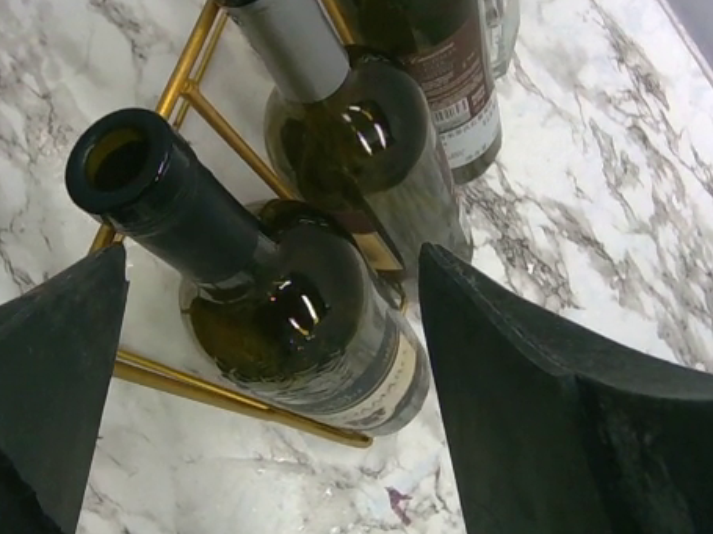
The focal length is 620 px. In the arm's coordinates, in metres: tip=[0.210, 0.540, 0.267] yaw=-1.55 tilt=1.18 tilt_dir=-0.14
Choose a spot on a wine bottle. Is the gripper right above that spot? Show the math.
Wine bottle: at (350, 137)
Going straight down, the gripper lands at: (234, 274)
Gap right in the picture: about 0.053 m
Gap up in the picture: about 0.059 m
Picture right, in the arm's axes = (cos(yaw), sin(yaw)) = (cos(-1.55), sin(-1.55)) = (0.021, -1.000)
Picture up, in the arm's axes = (-sin(yaw), cos(yaw)) = (1.000, 0.021)
Move = gap right * picture right + gap up * picture up = 0.053 * (0.021, -1.000) + 0.059 * (1.000, 0.021) = (0.060, -0.052) m
New position = tip + move = (0.210, 0.540) + (0.060, -0.052) = (0.270, 0.488) m
Length of the move = sqrt(0.060^2 + (-0.052)^2) = 0.079 m
Lined up (within 0.02 m)? 0.079 >= 0.02, so no
